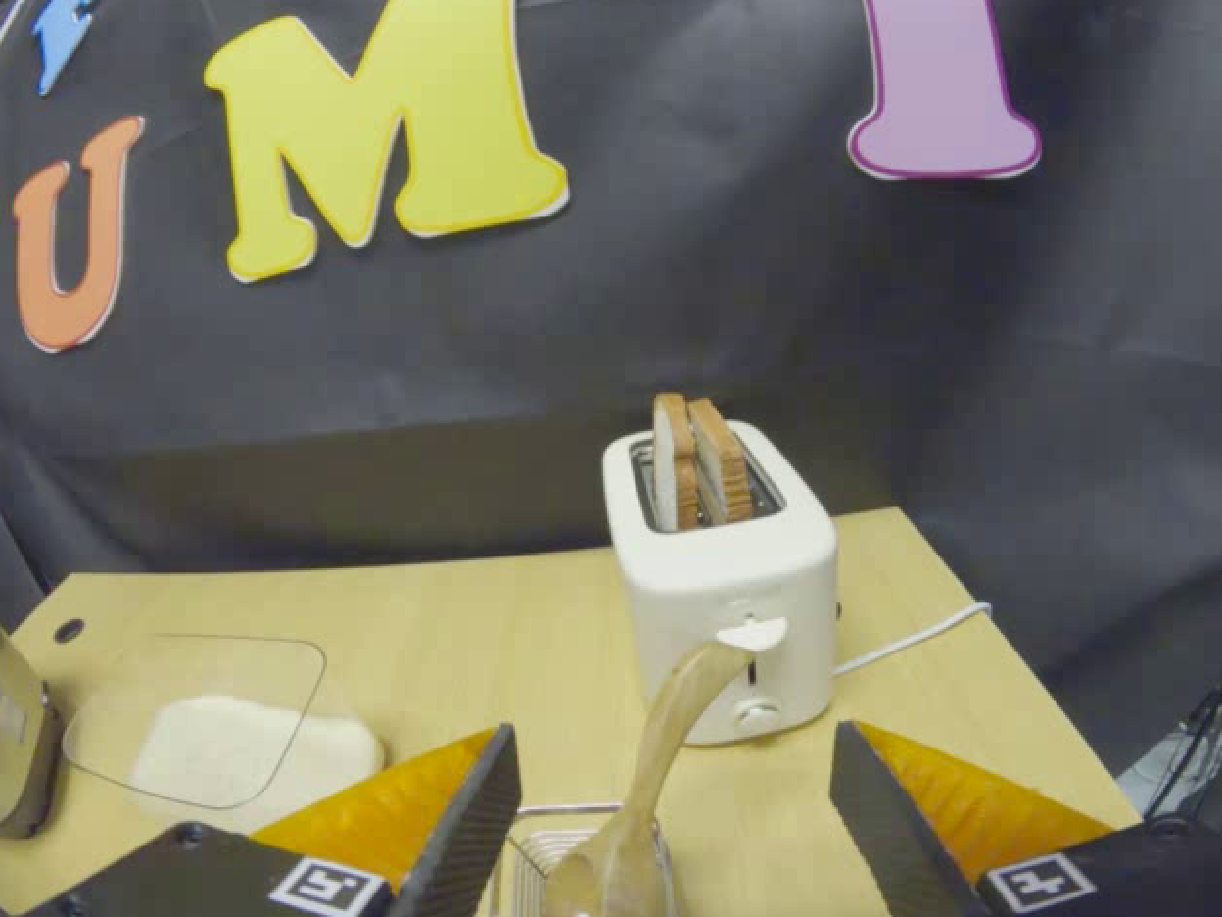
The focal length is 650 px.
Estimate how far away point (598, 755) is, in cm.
38.5
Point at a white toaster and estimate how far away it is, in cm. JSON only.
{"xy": [727, 602], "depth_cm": 31.6}
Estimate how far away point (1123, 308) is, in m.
0.414
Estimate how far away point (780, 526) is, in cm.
33.4
